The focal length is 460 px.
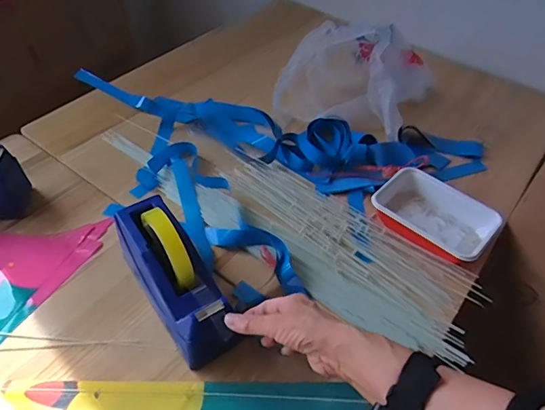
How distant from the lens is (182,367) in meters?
0.536

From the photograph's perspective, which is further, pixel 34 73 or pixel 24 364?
pixel 34 73

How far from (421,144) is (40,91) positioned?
0.856 metres

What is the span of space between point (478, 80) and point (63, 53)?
93.7 cm

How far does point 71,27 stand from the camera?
1.121 m

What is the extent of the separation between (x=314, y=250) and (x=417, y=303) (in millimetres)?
156

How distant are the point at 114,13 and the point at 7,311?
97.6 centimetres

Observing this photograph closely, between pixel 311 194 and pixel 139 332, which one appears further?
pixel 311 194

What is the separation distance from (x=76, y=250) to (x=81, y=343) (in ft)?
0.482

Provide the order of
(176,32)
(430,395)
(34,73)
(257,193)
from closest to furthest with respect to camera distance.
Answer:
(430,395), (257,193), (34,73), (176,32)

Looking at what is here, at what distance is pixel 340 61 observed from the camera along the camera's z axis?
0.917m

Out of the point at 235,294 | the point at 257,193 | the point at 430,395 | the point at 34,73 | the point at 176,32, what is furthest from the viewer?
the point at 176,32

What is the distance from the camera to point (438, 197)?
0.724m

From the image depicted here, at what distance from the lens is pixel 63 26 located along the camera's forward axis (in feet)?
3.597

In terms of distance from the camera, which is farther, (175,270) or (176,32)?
(176,32)

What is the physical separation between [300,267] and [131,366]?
24.9 centimetres

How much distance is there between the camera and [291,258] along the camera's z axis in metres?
0.644

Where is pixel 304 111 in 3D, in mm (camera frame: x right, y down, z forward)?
(62, -181, 886)

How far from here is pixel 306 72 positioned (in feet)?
2.844

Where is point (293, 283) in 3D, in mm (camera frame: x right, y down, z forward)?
(28, 104, 604)

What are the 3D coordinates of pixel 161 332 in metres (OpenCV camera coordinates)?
(-0.136, 0.157, 0.562)

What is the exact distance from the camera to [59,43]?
3.568 feet

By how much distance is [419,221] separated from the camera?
70.3 cm
